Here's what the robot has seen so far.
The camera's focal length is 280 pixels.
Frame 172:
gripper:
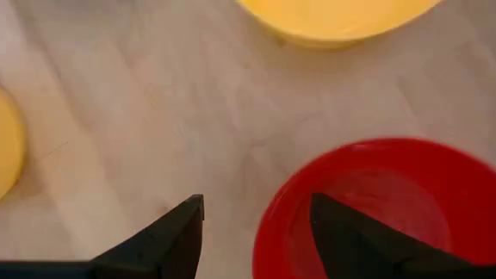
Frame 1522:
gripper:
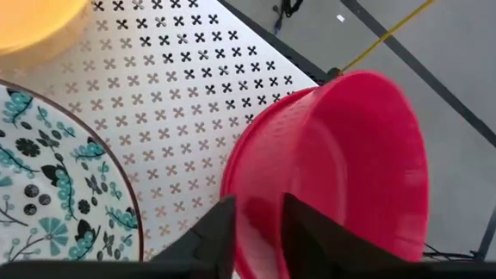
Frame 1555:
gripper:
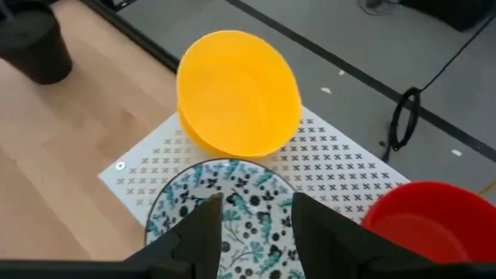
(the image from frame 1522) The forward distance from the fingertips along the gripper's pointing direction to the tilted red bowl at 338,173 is 2.0 in.
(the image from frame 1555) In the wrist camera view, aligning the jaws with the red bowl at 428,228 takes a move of 6.8 in right and 3.7 in down.
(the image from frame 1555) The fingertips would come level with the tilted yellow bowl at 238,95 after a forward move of 8.2 in.
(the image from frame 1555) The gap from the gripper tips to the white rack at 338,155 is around 8.5 in.
